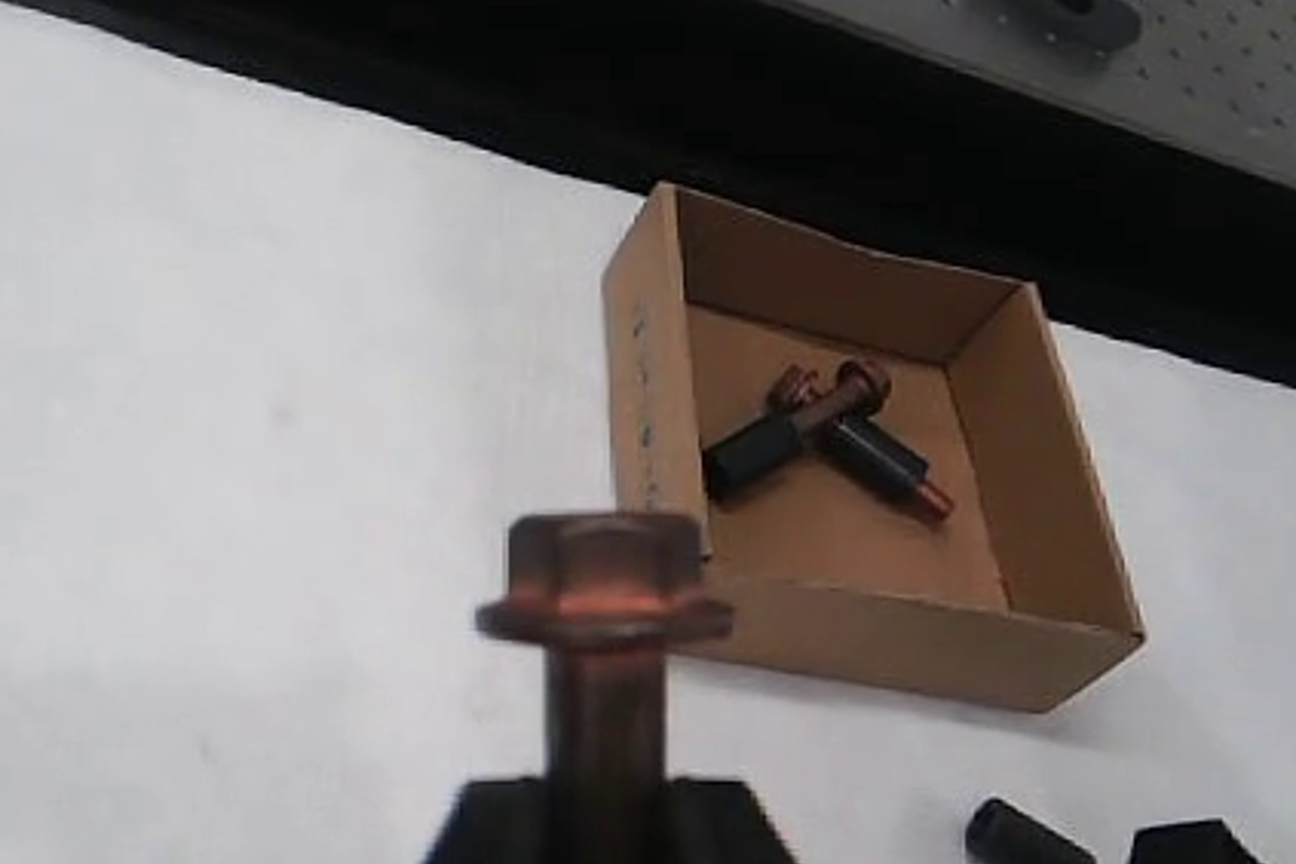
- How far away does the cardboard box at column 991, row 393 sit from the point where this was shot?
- 53.1 cm
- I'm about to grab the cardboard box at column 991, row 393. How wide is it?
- 15.6 cm
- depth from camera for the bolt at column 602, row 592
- 10.9 cm
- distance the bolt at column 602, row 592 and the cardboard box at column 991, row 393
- 44.6 cm
